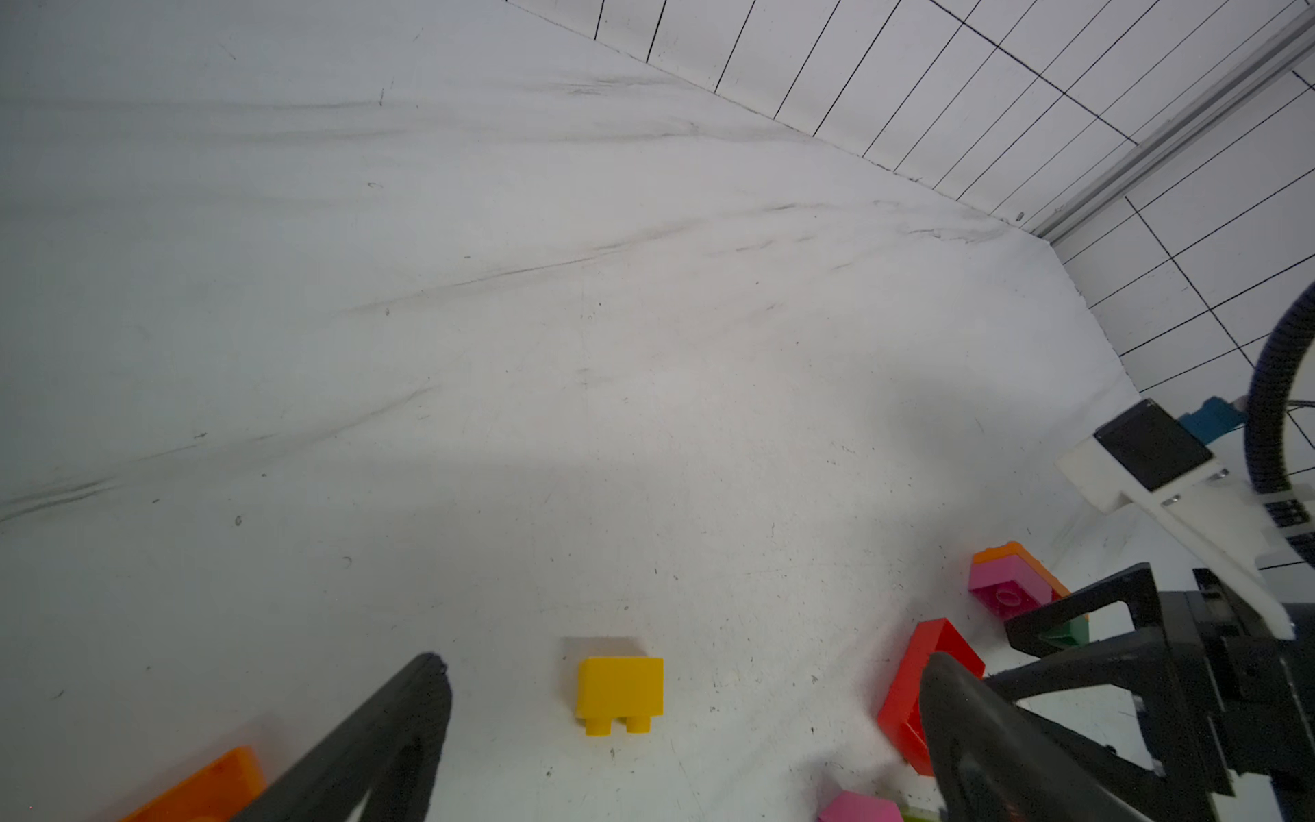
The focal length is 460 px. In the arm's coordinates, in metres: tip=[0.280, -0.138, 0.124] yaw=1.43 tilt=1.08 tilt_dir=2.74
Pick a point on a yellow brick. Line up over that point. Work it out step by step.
Yellow brick: at (620, 690)
Spot straight below the gripper: (556, 694)
Offset right in the image ≈ 0.021 m
Offset up in the image ≈ 0.002 m
Image right, in the arm's axes = (cos(yaw), sin(yaw)) = (cos(1.43), sin(1.43)) = (0.140, 0.990)
Image up, in the arm's axes = (-sin(yaw), cos(yaw)) = (-0.990, 0.140)
Move = offset right · image right + offset up · image up = 0.021 · (0.140, 0.990) + 0.002 · (-0.990, 0.140) = (0.001, 0.021) m
Goal = tip + move = (0.280, -0.138) + (0.001, 0.021) = (0.281, -0.117) m
Distance to move = √(0.001² + 0.021²) = 0.021 m
Lined up before moving (within 0.02 m)? 0.021 ≥ 0.02, so no
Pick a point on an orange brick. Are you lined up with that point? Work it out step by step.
Orange brick: at (207, 786)
Spot straight below the gripper: (556, 694)
Offset right in the image ≈ -0.094 m
Offset up in the image ≈ -0.021 m
Image right, in the arm's axes = (cos(yaw), sin(yaw)) = (cos(1.43), sin(1.43)) = (0.140, 0.990)
Image up, in the arm's axes = (-sin(yaw), cos(yaw)) = (-0.990, 0.140)
Move = offset right · image right + offset up · image up = -0.094 · (0.140, 0.990) + (-0.021) · (-0.990, 0.140) = (0.008, -0.096) m
Goal = tip + move = (0.280, -0.138) + (0.008, -0.096) = (0.288, -0.234) m
Distance to move = √(0.008² + (-0.096)²) = 0.096 m
Lined up (within 0.02 m)? 0.096 ≥ 0.02, so no
